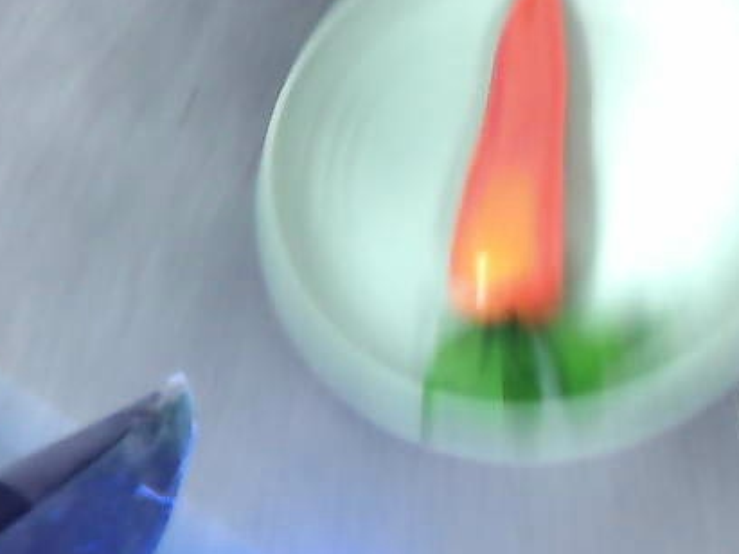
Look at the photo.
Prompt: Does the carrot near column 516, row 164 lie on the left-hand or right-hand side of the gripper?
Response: right

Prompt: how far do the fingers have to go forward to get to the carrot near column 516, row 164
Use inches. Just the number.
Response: 6

